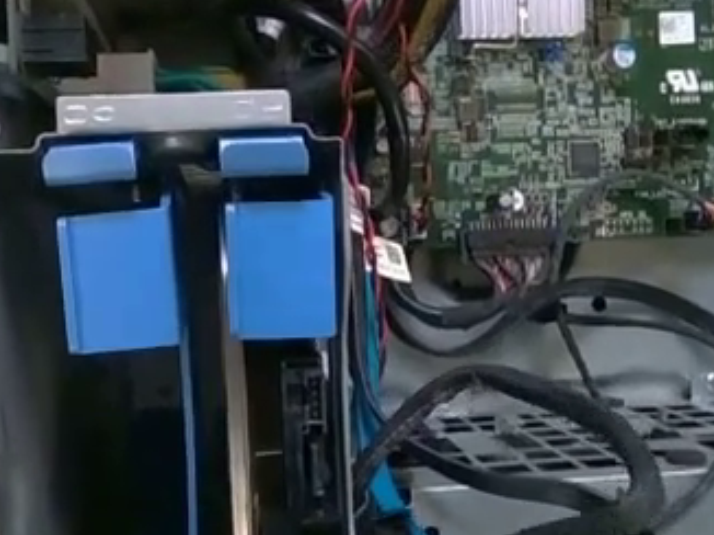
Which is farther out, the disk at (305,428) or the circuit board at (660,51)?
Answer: The circuit board.
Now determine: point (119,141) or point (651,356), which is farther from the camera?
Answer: Point (651,356).
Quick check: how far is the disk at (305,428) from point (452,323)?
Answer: About 14.6 cm.
